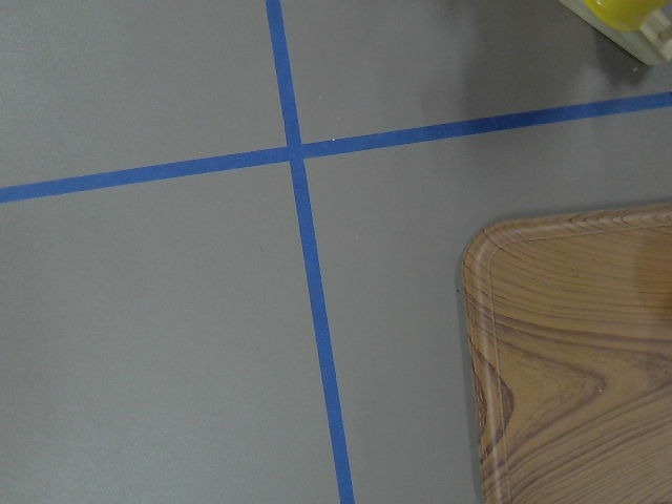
- Straight-line distance, the spot at (181, 311) to the spot at (633, 421) (m)?
- Approx. 0.321 m.
- 0.2 m: is the spot at (181, 311) farther than that from the camera?
- Yes.
- Say how far the spot at (413, 265) is from the spot at (128, 198). In m, please.
- Approx. 0.201 m.
- Along the viewing direction, how far away is the spot at (633, 421) (m)?
- Approx. 0.333 m.
- Find out if the spot at (639, 39) is farther than 0.6 m from the camera
- No.
- Is the spot at (504, 250) less than 0.8 m from the camera?
- Yes.
